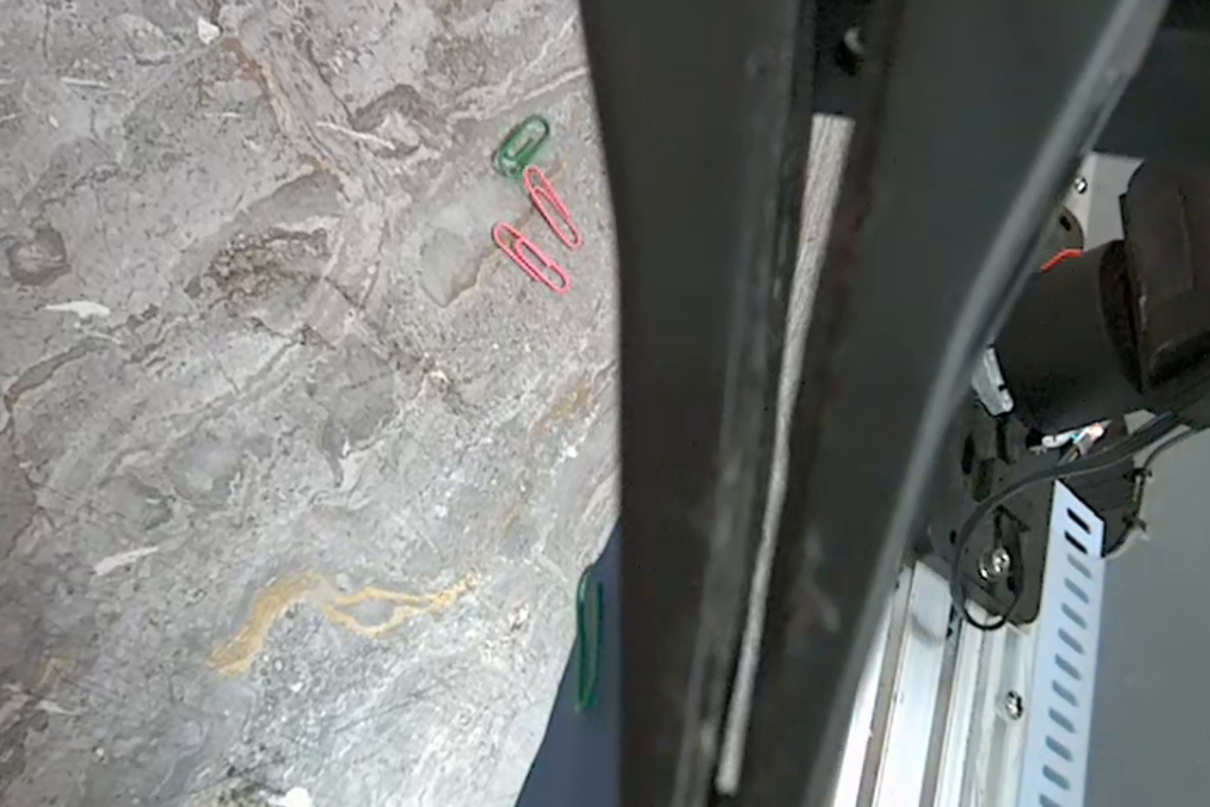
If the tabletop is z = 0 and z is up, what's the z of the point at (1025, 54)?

23.9 cm

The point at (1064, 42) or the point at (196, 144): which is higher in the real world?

the point at (1064, 42)

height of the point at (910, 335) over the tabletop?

22.7 cm

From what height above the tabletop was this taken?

27.2 cm

